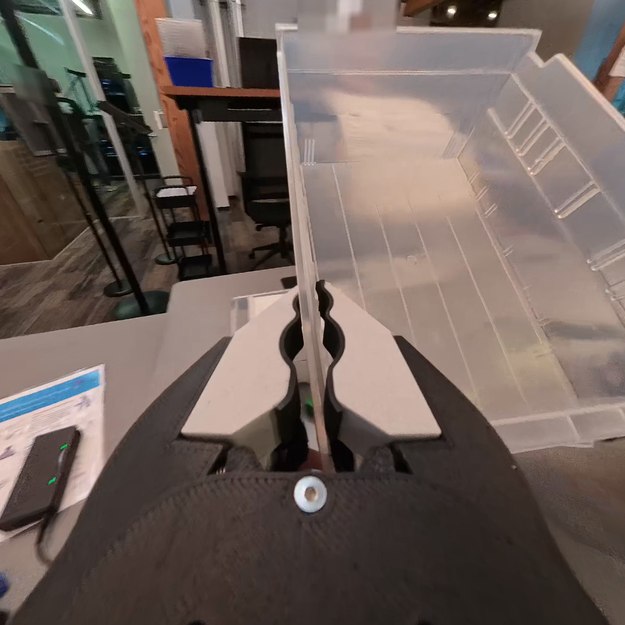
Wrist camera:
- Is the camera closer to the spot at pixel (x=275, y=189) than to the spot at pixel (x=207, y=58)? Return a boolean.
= False
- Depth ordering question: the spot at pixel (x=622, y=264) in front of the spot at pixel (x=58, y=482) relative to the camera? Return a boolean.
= True
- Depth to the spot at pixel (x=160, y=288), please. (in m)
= 2.10
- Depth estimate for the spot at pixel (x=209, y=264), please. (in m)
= 2.28
